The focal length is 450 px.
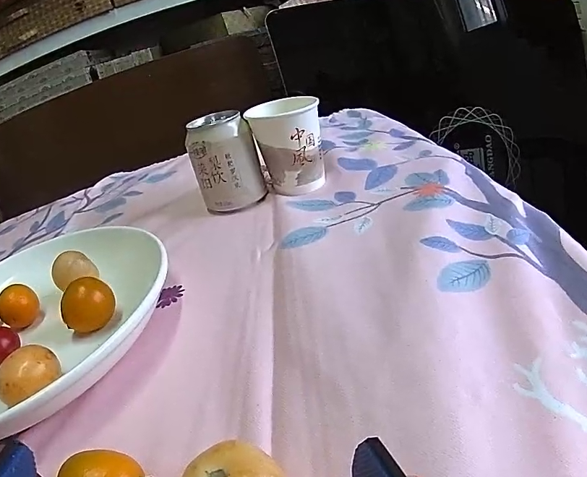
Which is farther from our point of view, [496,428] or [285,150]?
[285,150]

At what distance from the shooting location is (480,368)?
0.197 meters

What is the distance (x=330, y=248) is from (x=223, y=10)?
110.1 centimetres

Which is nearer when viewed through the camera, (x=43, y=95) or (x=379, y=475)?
(x=379, y=475)

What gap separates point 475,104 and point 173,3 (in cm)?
82.6

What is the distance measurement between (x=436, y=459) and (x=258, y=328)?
13.6cm

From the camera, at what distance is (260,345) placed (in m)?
0.248

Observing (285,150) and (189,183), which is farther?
(189,183)

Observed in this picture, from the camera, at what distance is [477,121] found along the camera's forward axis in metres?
1.136

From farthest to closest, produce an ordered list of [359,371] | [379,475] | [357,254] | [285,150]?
1. [285,150]
2. [357,254]
3. [359,371]
4. [379,475]

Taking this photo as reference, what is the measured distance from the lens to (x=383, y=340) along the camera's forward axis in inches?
8.85

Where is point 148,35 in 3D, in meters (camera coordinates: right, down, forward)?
(-0.387, -0.618, 1.177)

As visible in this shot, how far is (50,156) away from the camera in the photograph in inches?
42.89

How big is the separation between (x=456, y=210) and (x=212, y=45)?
0.952 meters

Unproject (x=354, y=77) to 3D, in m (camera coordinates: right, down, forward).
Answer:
(0.166, -0.405, 1.067)

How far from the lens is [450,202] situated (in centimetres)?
33.0

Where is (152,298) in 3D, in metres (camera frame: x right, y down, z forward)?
(-0.083, 0.035, 0.252)

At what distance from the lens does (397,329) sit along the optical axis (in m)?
0.230

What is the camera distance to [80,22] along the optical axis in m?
0.995

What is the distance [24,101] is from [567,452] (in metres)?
1.362

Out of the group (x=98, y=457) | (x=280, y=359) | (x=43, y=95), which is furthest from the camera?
(x=43, y=95)

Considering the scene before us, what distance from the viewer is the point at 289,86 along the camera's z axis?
3.483 feet

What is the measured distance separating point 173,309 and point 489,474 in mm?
229
